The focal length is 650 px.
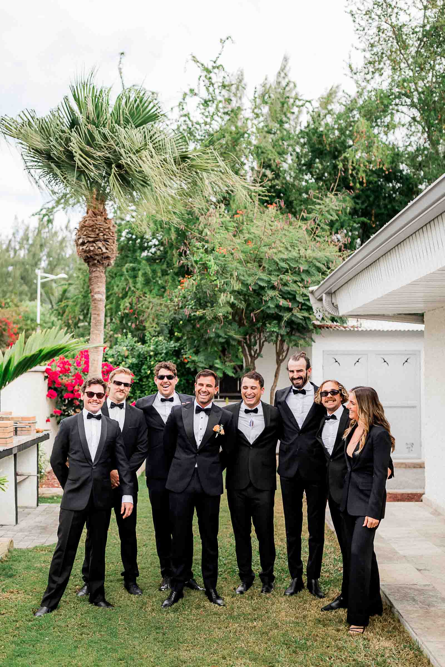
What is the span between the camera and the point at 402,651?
4156 mm

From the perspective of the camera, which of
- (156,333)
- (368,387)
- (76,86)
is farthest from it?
(156,333)

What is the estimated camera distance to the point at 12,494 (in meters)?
7.66

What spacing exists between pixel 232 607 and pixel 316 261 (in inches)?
346

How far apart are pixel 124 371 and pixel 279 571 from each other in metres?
2.38

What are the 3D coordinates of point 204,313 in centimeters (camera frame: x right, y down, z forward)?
(-35, -38, 1252)

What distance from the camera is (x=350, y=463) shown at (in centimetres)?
461

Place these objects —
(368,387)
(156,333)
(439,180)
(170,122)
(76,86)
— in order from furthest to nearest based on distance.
(170,122) → (156,333) → (76,86) → (368,387) → (439,180)

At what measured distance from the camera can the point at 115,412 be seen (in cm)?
549

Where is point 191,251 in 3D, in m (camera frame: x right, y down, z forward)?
(-0.68, -1.80, 14.17)

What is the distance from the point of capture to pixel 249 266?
41.8 feet

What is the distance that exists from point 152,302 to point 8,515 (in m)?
6.90

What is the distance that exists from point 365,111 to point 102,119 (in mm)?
12219

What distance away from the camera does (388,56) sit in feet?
63.8

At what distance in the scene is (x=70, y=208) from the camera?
9.82m

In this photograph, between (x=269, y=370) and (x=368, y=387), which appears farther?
(x=269, y=370)

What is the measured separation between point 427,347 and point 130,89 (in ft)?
17.9

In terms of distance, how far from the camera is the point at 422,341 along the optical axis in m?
13.0

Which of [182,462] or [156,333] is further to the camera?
[156,333]

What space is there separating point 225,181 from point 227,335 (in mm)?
3565

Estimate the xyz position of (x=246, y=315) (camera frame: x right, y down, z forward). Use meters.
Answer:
(0.48, -0.36, 12.96)

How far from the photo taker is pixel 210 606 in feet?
16.6

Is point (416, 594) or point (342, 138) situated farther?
point (342, 138)
